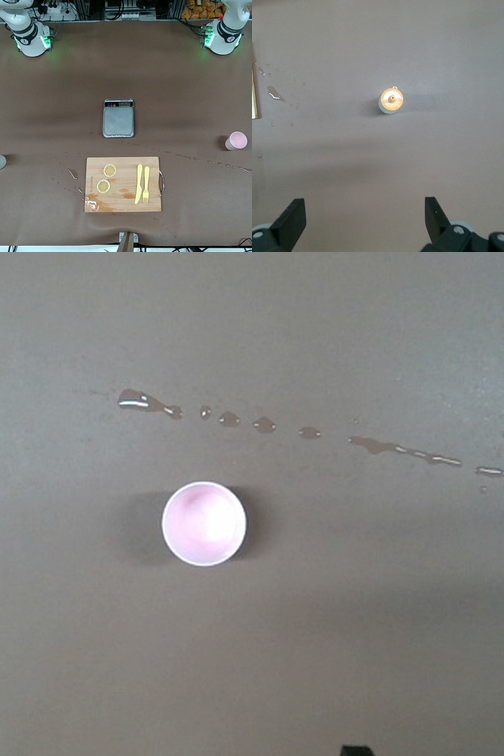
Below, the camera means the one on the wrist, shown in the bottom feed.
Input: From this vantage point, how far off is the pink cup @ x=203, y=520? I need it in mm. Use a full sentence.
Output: The pink cup @ x=203, y=520 lies at roughly 612 millimeters from the camera.
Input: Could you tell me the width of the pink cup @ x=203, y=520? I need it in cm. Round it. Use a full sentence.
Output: Side to side, the width of the pink cup @ x=203, y=520 is about 8 centimeters.
